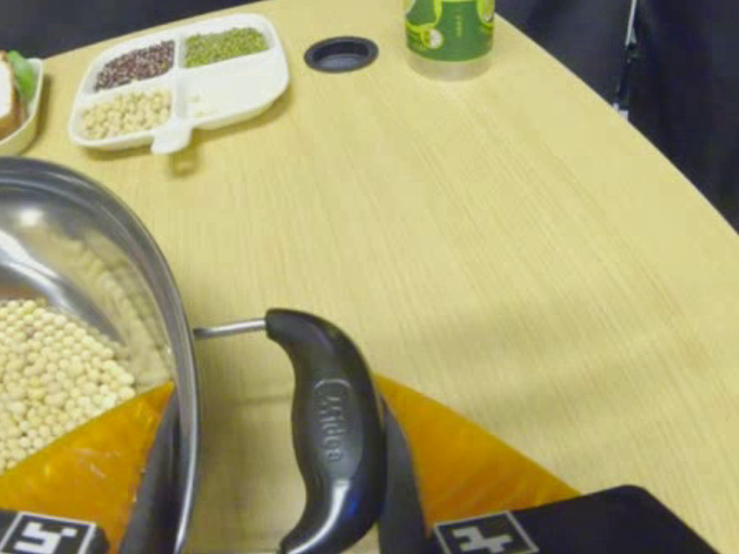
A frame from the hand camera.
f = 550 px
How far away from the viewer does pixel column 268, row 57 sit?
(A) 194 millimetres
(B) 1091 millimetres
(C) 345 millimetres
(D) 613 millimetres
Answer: C
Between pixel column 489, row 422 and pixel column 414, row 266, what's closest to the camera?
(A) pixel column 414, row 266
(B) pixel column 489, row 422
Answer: B
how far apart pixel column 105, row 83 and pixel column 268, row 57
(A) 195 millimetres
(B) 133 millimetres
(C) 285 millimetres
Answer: B
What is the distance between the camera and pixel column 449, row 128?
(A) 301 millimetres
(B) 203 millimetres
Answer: A
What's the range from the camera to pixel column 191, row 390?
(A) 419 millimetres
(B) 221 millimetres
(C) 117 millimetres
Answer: C
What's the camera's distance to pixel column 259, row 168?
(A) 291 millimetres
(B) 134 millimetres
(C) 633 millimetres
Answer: A
